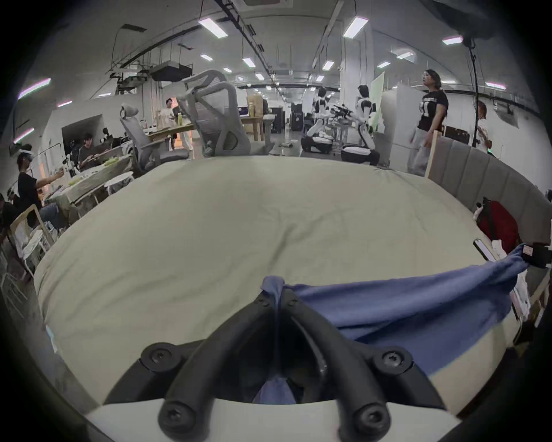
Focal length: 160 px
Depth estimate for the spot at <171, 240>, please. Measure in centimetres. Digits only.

31.2

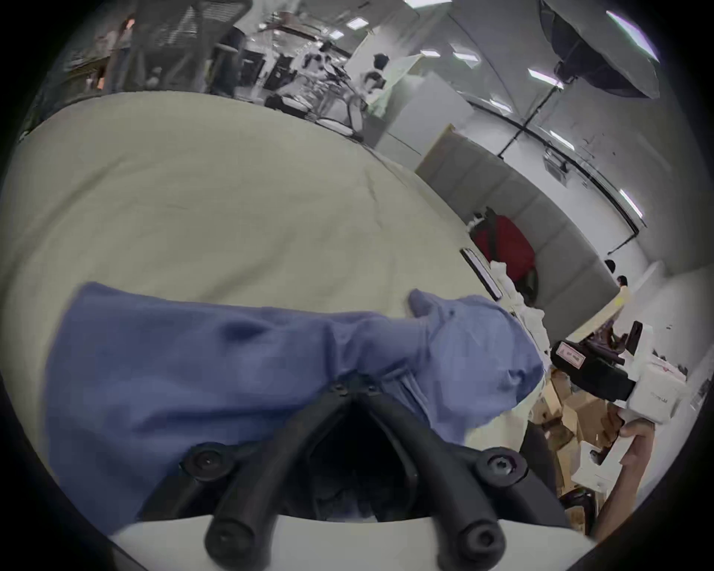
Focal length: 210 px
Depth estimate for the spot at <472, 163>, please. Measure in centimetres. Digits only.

79.3

